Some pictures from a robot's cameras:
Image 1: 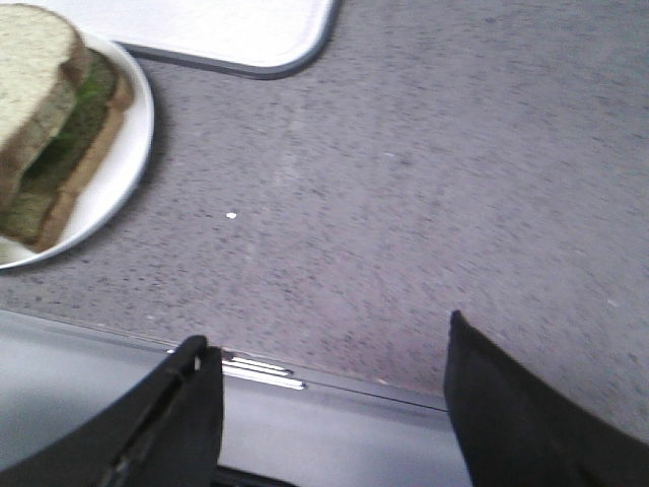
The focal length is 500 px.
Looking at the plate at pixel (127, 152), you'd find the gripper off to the right in this shot.
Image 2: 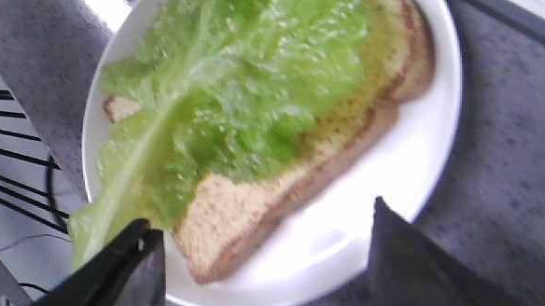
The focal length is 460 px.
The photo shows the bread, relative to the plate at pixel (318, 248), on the left.
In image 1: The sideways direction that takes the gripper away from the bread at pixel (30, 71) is right.
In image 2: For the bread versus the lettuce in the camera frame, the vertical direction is down.
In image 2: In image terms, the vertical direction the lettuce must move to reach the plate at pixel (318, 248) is down.
